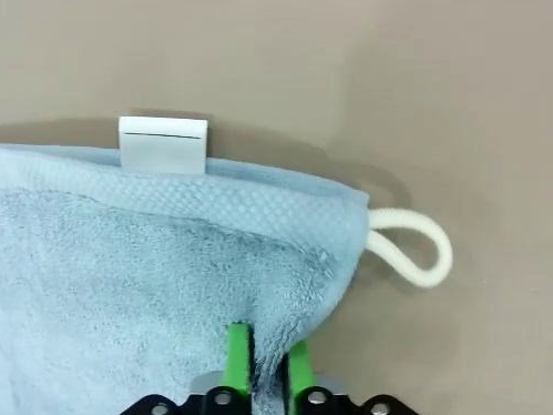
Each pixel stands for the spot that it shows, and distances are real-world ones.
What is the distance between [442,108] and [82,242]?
0.131m

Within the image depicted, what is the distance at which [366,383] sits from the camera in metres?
0.155

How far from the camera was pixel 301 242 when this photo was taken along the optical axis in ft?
0.392

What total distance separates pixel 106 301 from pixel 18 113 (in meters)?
0.083

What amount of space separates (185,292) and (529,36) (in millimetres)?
145

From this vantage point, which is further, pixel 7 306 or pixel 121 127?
pixel 7 306

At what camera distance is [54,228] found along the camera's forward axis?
13.3 cm

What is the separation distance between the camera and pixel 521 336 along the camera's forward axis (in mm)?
140

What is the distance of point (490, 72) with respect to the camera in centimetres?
11.1

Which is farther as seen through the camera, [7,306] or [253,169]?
[7,306]

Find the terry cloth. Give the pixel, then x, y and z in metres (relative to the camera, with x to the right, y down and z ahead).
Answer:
(85, 284), at (-0.073, 0.029, 0.140)

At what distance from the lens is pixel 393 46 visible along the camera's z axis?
112 millimetres

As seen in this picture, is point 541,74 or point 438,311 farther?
point 438,311

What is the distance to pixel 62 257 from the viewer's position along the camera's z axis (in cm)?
13.7

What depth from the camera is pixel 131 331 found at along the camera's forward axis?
0.471ft

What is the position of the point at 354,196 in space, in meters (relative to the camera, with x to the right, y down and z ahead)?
(0.024, -0.003, 0.124)

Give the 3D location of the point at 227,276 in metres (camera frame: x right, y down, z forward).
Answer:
(-0.016, 0.023, 0.130)

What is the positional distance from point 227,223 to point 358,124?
0.051 m

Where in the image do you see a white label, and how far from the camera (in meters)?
(163,142), 0.129 meters
